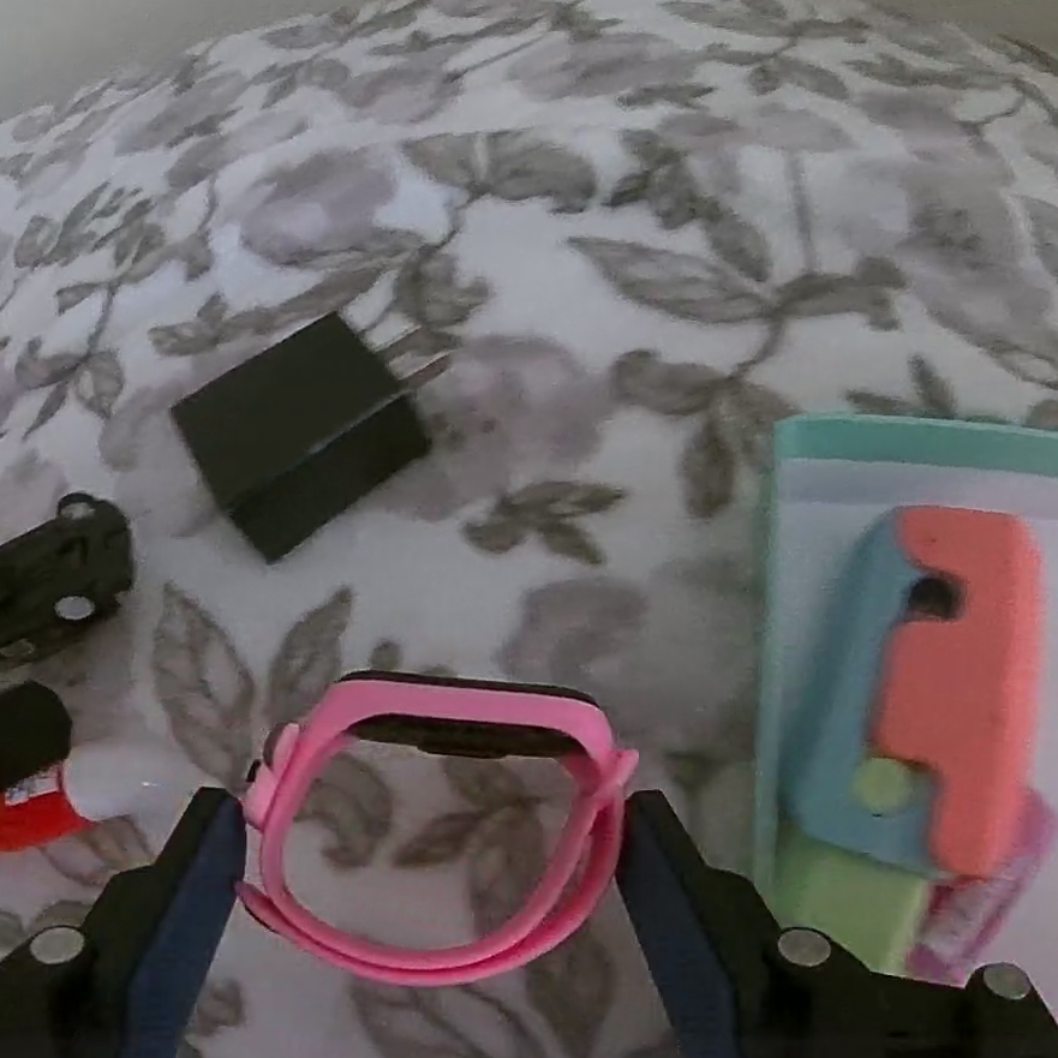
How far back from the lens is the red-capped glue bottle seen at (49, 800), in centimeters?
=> Around 15.5 cm.
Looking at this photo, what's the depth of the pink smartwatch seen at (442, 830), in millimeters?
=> Around 148 mm.
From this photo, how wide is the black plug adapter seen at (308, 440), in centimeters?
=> Around 5.0 cm.
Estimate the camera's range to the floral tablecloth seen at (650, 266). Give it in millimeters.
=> Around 184 mm.
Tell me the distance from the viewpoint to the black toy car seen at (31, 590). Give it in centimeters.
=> Around 17.4 cm.
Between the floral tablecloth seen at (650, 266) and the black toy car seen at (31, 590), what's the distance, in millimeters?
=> Around 189 mm.
